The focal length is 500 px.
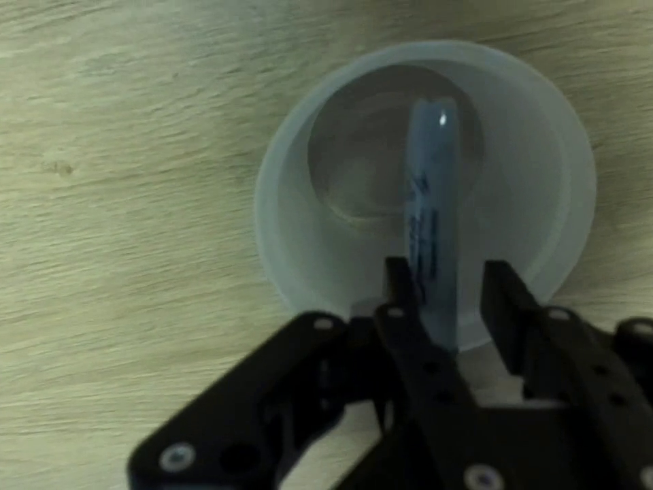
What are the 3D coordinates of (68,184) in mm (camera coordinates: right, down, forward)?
(-126, -30, 251)

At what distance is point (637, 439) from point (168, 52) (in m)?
0.220

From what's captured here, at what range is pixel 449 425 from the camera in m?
0.079

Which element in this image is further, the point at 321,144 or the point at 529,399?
the point at 321,144

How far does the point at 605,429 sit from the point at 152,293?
0.247m

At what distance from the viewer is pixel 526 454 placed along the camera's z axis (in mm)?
82

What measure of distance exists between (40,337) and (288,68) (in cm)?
20.9

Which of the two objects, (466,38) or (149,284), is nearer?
(466,38)

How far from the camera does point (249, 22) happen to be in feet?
0.705

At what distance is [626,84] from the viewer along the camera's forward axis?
22.3cm

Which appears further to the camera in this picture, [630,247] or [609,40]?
[630,247]

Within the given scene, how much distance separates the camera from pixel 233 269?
273 millimetres

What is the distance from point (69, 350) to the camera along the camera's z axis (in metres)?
0.297

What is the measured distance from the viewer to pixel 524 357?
0.435 feet

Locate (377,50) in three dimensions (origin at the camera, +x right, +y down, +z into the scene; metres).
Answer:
(0.023, -0.085, 0.218)

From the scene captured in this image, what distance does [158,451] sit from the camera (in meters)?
0.082
